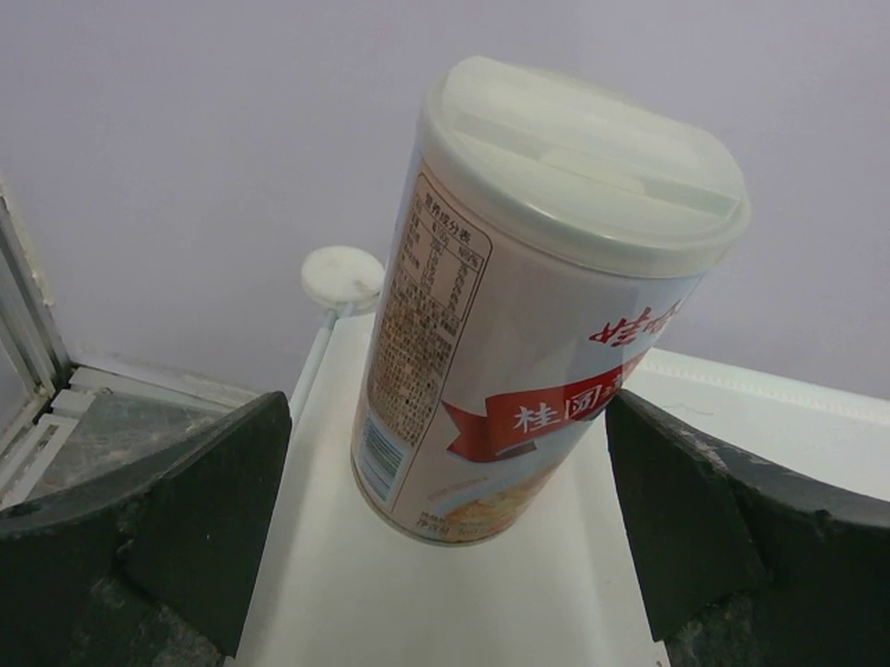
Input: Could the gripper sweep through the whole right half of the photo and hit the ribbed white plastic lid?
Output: yes
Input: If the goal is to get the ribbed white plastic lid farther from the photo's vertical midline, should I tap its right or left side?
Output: left
